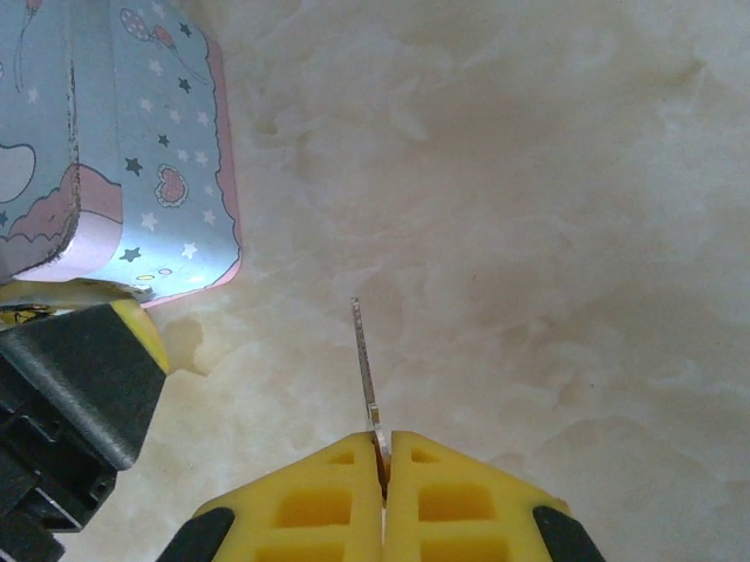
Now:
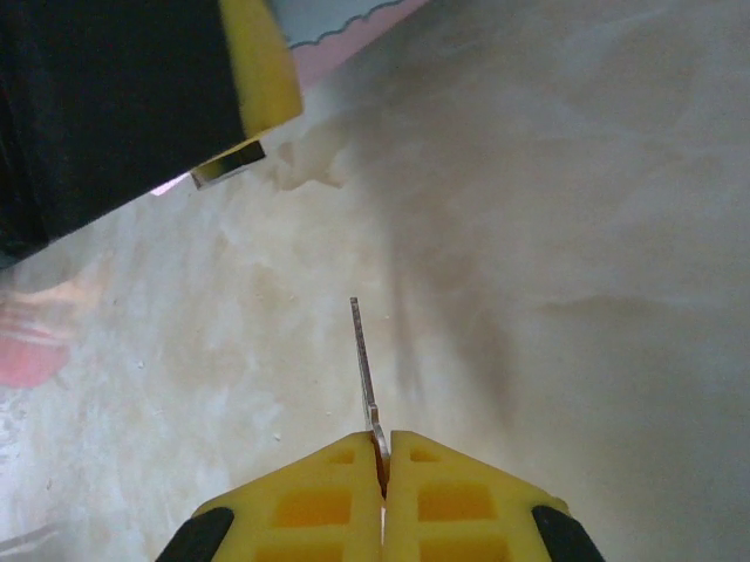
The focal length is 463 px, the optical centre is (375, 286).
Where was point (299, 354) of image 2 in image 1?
hidden
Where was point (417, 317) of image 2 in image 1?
hidden
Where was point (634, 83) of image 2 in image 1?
[376, 313]
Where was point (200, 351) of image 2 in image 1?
[118, 522]
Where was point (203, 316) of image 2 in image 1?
hidden
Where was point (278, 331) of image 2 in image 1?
[186, 494]
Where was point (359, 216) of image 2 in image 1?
[227, 399]
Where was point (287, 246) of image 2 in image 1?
[174, 425]
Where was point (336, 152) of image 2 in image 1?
[195, 347]
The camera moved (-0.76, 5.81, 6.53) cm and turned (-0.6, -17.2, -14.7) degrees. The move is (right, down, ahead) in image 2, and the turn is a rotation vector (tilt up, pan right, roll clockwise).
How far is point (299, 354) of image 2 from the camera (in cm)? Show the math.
Match in image 1: hidden, so can't triangulate
Estimated depth ≈ 14.5 cm
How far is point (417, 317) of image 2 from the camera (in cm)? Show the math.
Match in image 1: hidden, so can't triangulate
Estimated depth ≈ 12.0 cm
